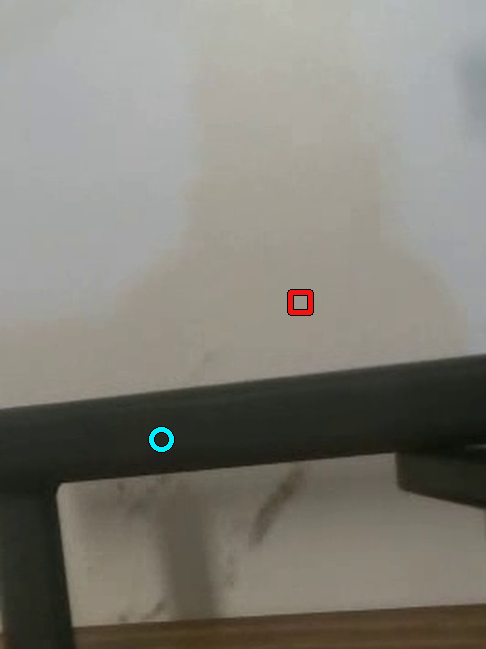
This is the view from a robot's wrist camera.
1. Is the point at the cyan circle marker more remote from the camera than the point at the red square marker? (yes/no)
No.
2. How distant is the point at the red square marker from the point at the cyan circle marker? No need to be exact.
The estimated distance from the point at the red square marker to the point at the cyan circle marker is 8cm.
